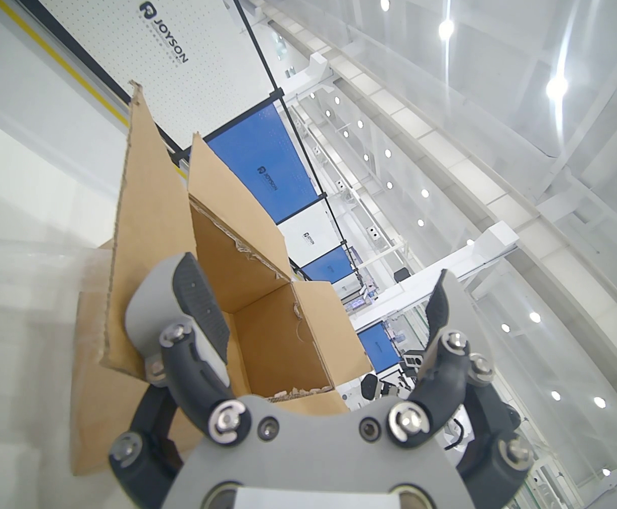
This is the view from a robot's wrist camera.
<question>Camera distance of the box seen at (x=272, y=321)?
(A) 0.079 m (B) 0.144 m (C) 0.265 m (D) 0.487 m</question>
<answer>(D) 0.487 m</answer>
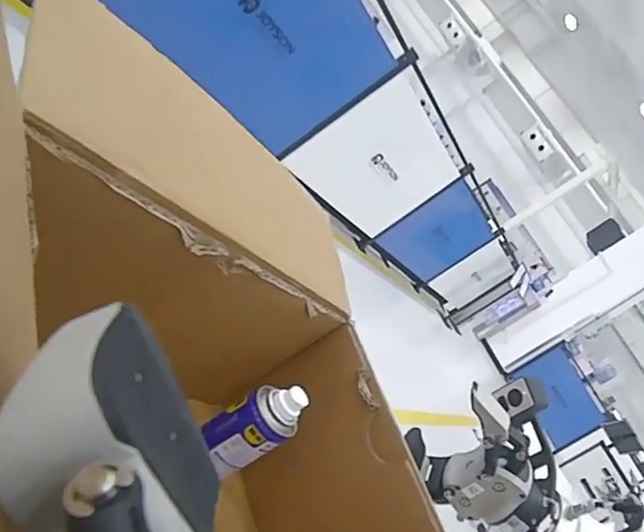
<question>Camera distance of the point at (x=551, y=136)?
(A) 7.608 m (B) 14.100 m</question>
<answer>(A) 7.608 m</answer>
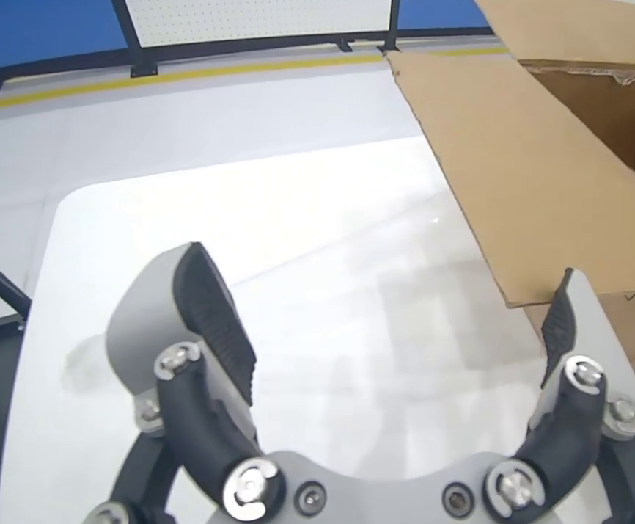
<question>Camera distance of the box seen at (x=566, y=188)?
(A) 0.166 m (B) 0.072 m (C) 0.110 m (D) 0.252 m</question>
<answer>(A) 0.166 m</answer>
